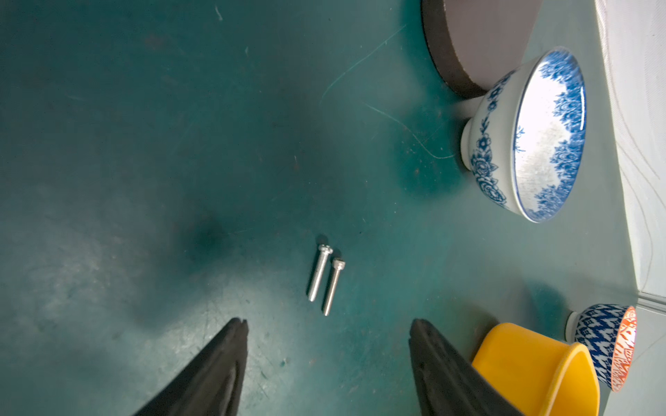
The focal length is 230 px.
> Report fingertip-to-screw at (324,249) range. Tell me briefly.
The screw at (324,249) sits 0.053 m from the gripper's fingertips.
